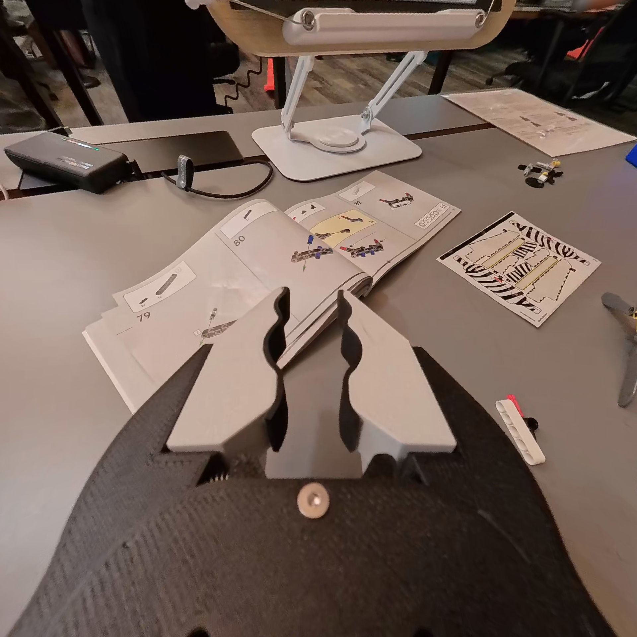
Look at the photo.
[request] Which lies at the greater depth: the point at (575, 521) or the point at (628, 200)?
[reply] the point at (628, 200)
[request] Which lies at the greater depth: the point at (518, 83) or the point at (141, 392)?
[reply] the point at (518, 83)
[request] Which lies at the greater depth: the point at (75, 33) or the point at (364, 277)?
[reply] the point at (75, 33)
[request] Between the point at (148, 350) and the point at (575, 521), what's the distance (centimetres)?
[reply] 28.2 centimetres
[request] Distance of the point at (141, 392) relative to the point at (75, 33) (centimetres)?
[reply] 406.7 centimetres
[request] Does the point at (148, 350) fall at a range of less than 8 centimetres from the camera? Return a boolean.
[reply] false
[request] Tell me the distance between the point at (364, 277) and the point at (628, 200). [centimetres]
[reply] 42.6 centimetres
